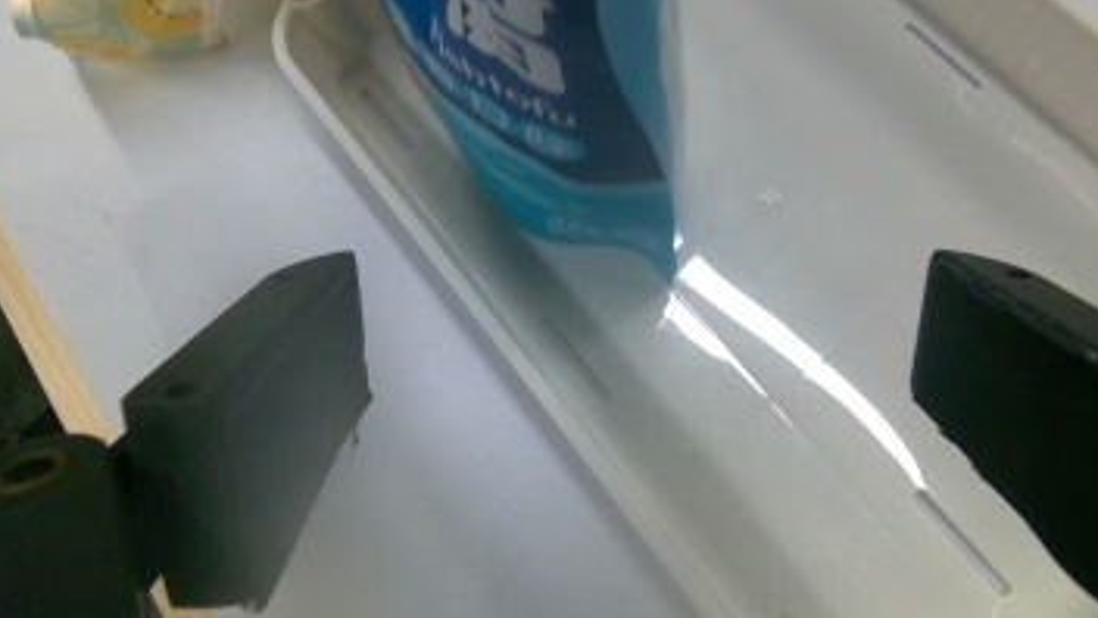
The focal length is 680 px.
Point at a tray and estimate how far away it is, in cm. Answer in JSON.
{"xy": [874, 157], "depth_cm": 24.0}
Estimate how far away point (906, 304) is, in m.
0.224
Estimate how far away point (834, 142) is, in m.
0.243
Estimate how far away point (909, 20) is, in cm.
25.5
